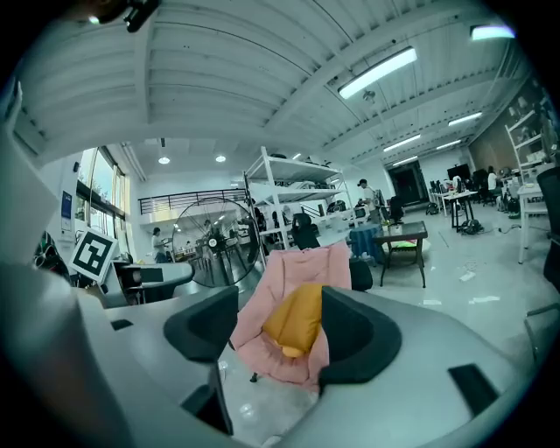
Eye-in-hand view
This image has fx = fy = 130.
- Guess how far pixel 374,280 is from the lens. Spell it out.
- One hundred fifty centimetres
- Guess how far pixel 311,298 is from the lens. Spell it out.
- Sixty-four centimetres
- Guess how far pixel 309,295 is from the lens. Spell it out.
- Sixty-six centimetres
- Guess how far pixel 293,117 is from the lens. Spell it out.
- Two hundred eleven centimetres
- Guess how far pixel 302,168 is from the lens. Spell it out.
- One hundred ninety-seven centimetres
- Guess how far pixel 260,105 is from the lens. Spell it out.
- One hundred sixty-eight centimetres
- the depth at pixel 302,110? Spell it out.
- One hundred ninety-five centimetres
